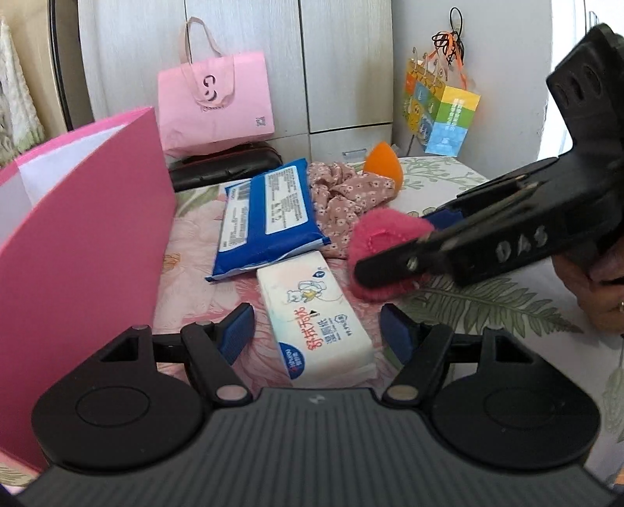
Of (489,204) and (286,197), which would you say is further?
(286,197)

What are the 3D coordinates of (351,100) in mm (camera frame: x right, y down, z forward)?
(128, -498, 944)

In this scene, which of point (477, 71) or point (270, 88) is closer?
point (477, 71)

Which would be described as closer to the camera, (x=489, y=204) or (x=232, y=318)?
(x=232, y=318)

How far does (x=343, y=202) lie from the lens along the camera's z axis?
0.227m

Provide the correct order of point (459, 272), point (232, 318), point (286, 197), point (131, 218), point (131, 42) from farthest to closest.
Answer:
1. point (131, 42)
2. point (286, 197)
3. point (131, 218)
4. point (232, 318)
5. point (459, 272)

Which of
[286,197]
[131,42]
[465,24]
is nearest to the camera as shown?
[286,197]

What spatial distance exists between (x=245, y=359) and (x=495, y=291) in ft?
0.543

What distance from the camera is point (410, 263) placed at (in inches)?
5.07

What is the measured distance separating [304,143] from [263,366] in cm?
93.4

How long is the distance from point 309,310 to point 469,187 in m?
0.254

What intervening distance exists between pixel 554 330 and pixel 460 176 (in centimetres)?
23.6

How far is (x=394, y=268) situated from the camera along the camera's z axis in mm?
136

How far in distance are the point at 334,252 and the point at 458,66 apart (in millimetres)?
700

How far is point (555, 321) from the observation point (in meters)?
0.141

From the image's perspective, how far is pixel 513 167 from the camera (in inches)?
21.79

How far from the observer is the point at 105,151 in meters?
0.126

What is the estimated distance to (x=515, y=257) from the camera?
0.289 ft

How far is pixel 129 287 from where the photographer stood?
14.0 centimetres

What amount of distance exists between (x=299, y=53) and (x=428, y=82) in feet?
1.382

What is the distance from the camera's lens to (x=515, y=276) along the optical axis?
0.179 metres

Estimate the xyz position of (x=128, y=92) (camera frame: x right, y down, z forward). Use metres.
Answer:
(-0.566, -0.450, 0.665)

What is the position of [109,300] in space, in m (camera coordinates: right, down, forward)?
(-0.100, 0.029, 0.114)
